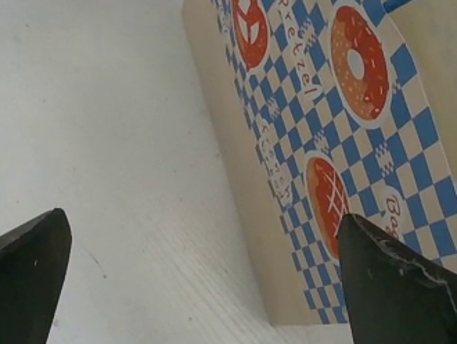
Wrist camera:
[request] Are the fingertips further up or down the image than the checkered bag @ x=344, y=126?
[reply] The fingertips are further down in the image.
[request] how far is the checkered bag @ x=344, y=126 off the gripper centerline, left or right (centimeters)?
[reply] 5.7 cm right to line up with the checkered bag @ x=344, y=126.
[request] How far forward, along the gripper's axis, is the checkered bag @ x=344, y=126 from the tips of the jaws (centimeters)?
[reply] 8.2 cm from the fingertips.
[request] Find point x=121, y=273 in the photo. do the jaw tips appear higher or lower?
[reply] The jaw tips are higher in the photo.
